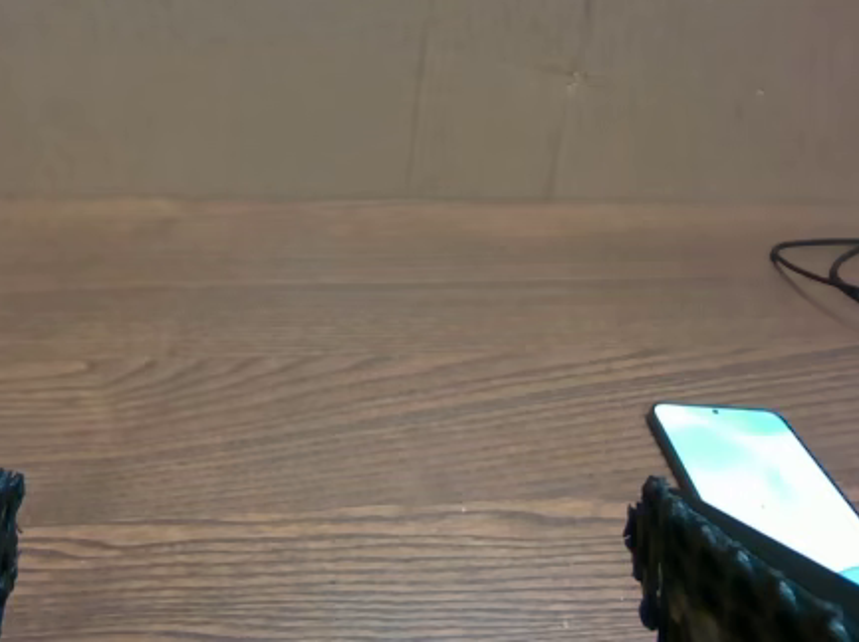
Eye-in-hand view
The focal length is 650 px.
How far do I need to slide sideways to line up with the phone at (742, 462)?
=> right: 0.211 m
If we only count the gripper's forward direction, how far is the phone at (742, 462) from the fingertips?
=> 0.187 m
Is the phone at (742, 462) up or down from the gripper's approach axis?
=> down
